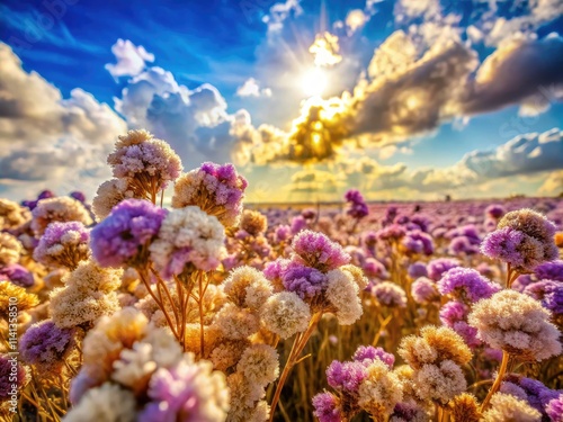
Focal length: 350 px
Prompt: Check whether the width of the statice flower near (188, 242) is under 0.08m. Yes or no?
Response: yes

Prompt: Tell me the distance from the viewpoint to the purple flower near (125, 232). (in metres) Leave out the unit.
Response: 0.215

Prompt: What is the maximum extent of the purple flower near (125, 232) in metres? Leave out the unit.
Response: 0.048

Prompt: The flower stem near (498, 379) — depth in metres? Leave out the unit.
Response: 0.290

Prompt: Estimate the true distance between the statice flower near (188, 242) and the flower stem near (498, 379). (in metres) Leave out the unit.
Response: 0.274

